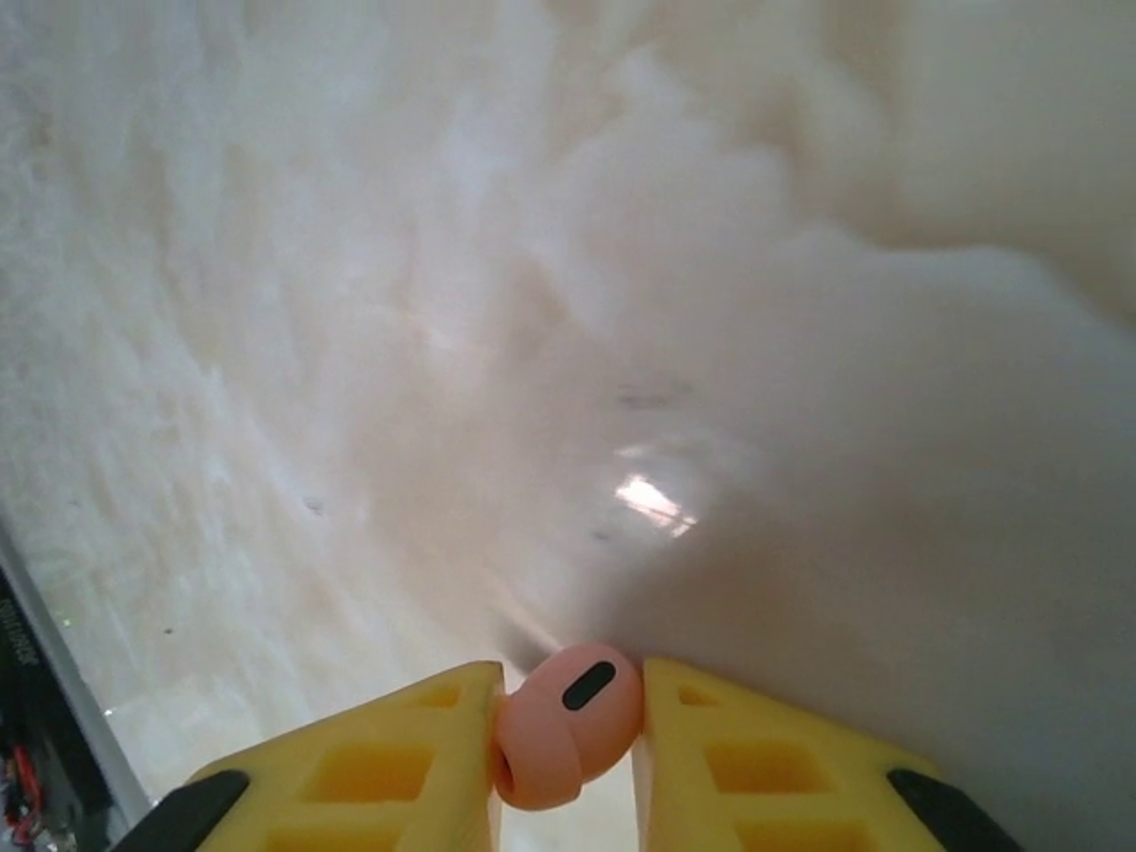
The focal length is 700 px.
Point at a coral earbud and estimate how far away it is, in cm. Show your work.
Location: (570, 723)
Endpoints: (524, 682), (602, 771)
Size in the image = √((602 - 524)² + (771 - 682)²) = 118 px
Actual size ≈ 1.4 cm
Distance from the camera = focal length × actual size / size in the image = 700 × 1.4 / 118 = 8.3 cm
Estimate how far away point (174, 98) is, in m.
0.152
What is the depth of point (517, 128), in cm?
9.2
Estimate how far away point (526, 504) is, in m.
0.103
